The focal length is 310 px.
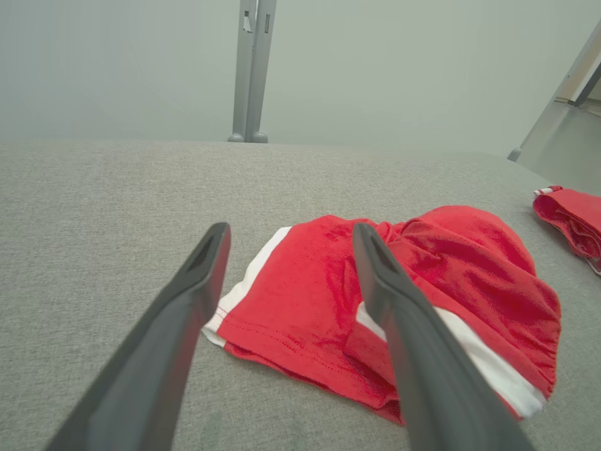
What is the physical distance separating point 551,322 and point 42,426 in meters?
0.30

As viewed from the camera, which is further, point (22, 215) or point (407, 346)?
point (22, 215)

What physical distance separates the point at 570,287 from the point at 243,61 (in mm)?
675

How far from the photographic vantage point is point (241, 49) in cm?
63.8

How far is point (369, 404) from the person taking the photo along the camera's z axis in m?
0.19

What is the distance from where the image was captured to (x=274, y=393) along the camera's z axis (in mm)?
191

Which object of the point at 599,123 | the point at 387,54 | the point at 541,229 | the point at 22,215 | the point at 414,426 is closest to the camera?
the point at 414,426

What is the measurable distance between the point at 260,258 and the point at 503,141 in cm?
115.1

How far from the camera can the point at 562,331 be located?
0.929ft

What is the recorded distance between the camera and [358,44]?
2.340 ft

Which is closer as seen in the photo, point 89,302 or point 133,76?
point 89,302

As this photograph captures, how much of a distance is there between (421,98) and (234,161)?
695mm

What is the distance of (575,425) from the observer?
22.8 centimetres

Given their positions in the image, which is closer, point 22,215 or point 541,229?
point 22,215

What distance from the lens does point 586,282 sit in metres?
0.35

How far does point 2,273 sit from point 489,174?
25.19 inches

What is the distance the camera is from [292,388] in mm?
195

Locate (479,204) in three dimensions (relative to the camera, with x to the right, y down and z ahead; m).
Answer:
(0.240, -0.029, 0.421)

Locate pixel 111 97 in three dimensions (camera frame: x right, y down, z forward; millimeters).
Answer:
(-401, -273, 611)

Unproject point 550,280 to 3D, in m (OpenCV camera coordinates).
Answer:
(0.263, 0.058, 0.330)

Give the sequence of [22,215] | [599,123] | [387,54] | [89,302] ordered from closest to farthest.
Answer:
[89,302] → [22,215] → [387,54] → [599,123]

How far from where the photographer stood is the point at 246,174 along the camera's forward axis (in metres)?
0.36
